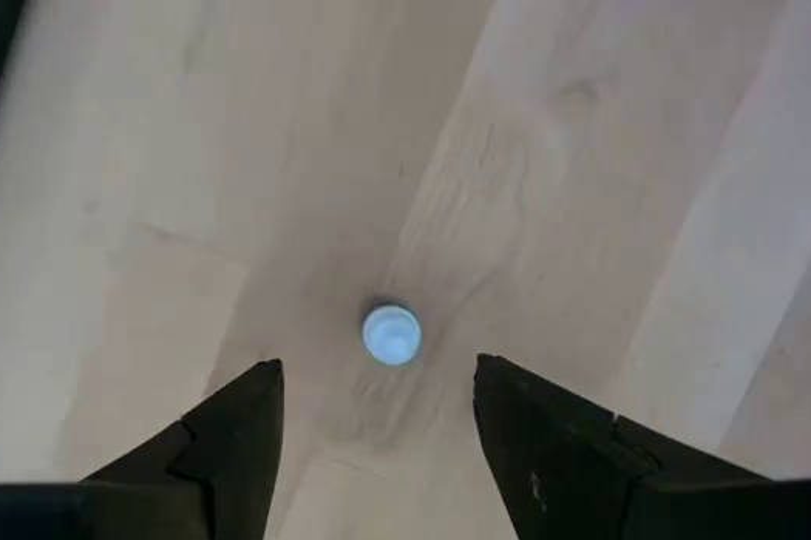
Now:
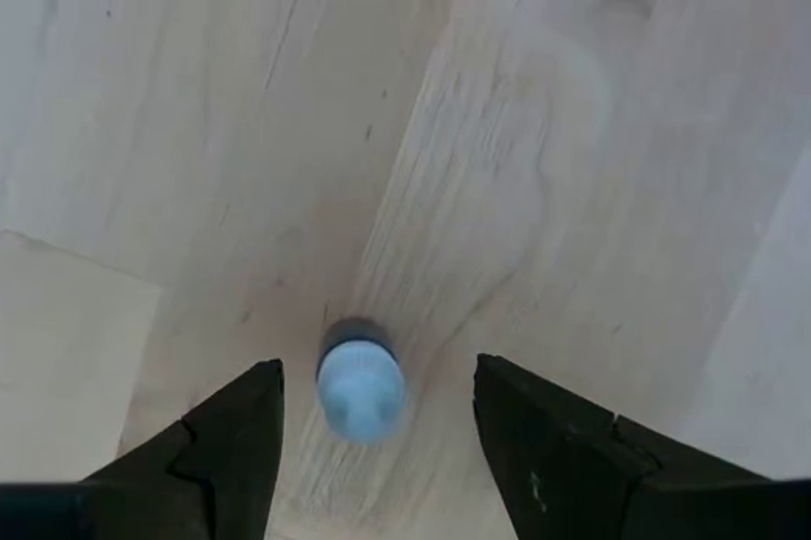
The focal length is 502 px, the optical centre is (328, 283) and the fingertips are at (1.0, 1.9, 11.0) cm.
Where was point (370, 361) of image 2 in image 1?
[399, 320]
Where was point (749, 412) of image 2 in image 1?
[659, 376]
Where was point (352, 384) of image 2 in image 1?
[386, 334]
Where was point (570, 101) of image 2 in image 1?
[540, 157]
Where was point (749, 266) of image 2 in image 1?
[660, 273]
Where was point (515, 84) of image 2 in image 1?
[503, 145]
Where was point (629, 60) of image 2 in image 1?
[582, 133]
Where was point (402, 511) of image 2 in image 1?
[415, 433]
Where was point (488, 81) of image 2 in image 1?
[484, 142]
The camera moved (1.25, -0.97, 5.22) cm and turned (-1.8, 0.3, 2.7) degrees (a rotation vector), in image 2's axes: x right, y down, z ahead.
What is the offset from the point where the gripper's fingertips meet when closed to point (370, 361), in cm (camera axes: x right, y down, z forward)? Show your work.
In image 1: (399, 320)
Lens distortion: small
Without the rotation = (399, 320) rotated by (1.8, -0.3, -2.7) degrees = (397, 301)
Parallax in y = 301 - 361 = -60 px
Pixels from centre = 301 - 283 = 18 px
Depth = (focal length · move down - pixels from centre · move ahead) / parallax = (502 · (-0.97) - 18 · 5.22) / (-60) = (-486.94 - 93.96) / (-60) = -580.9 / (-60) = 9.7 cm
Right of the camera = (x - centre x) · depth / focal length = (370 - 328) · 9.7 / 502 = 0.8 cm
Down from the camera = (y - centre y) · depth / focal length = (361 - 283) · 9.7 / 502 = 1.5 cm
From the fingertips = (right, down, depth) - fingertips = (0.8, 1.5, 9.7) - (1.0, 1.9, 11.0) = (-0.2, -0.4, -1.3) cm
Between the fingers? yes
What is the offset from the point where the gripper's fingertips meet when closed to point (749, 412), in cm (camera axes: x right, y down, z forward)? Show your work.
In image 1: (659, 376)
Lens distortion: small
Without the rotation = (659, 376) rotated by (1.8, -0.3, -2.7) degrees = (657, 344)
Parallax in x = 657 - 749 = -92 px
Pixels from centre = 657 - 328 = 329 px
Depth = (focal length · move right - pixels from centre · move ahead) / parallax = (502 · 1.25 - 329 · 5.22) / (-92) = (627.5 - 1717.38) / (-92) = -1089.88 / (-92) = 11.8 cm
Right of the camera ≈ 10.1 cm
Down from the camera ≈ 3.1 cm
From the fingertips = (right, down, depth) - fingertips = (10.1, 3.1, 11.8) - (1.0, 1.9, 11.0) = (9.1, 1.2, 0.8) cm
Between the fingers? no
